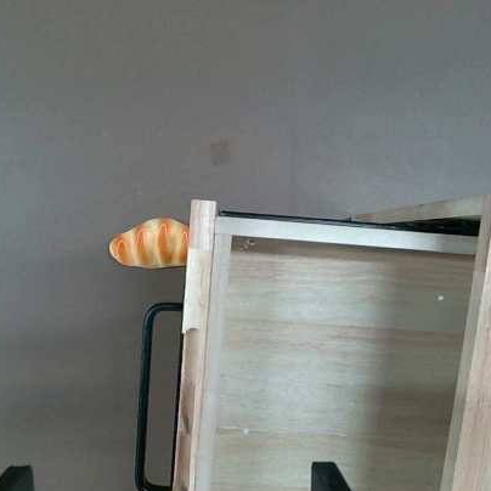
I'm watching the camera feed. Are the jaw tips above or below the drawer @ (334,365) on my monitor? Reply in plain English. In the picture, the jaw tips are below the drawer @ (334,365).
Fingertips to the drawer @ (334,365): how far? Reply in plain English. Distance from the claw tips to the drawer @ (334,365) is estimated at 29.7 centimeters.
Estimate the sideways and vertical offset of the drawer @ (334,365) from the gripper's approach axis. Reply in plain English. The sideways and vertical offset from the gripper's axis to the drawer @ (334,365) is 13.3 centimeters right and 5.2 centimeters down.
